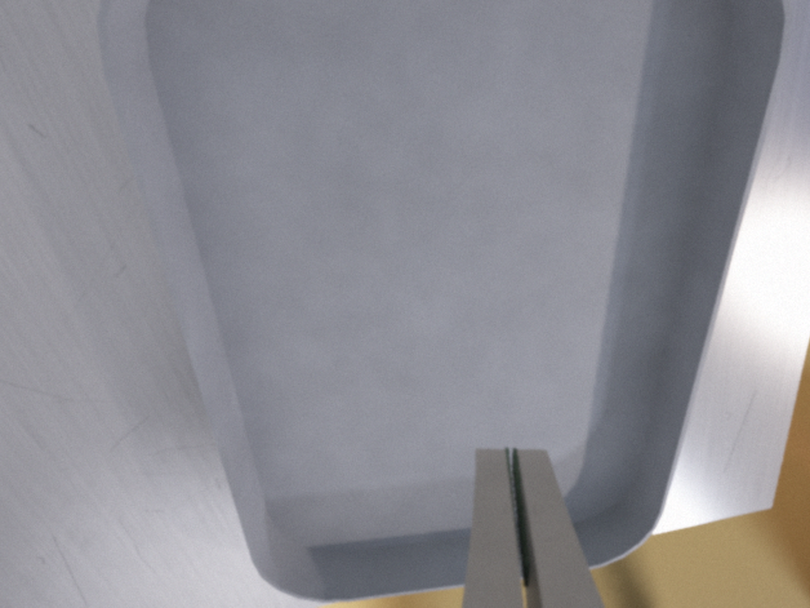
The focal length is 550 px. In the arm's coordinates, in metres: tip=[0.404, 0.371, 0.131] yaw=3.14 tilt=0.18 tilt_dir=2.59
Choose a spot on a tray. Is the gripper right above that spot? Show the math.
Tray: pixel (441, 245)
Where the gripper would land: (450, 248)
Gap right in the picture ≈ -0.004 m
Gap up in the picture ≈ 0.002 m
Picture right, in the arm's axes = (cos(yaw), sin(yaw)) = (cos(3.14), sin(3.14)) = (-1.000, 0.002)
Picture up, in the arm's axes = (-sin(yaw), cos(yaw)) = (-0.002, -1.000)
Move = gap right × picture right + gap up × picture up = -0.004 × (-1.000, 0.002) + 0.002 × (-0.002, -1.000) = (0.004, -0.002) m
Goal = tip + move = (0.404, 0.371) + (0.004, -0.002) = (0.408, 0.369) m
Length of the move = √(0.004² + (-0.002)²) = 0.004 m
Lined up (within 0.02 m)? 0.004 < 0.02, so yes
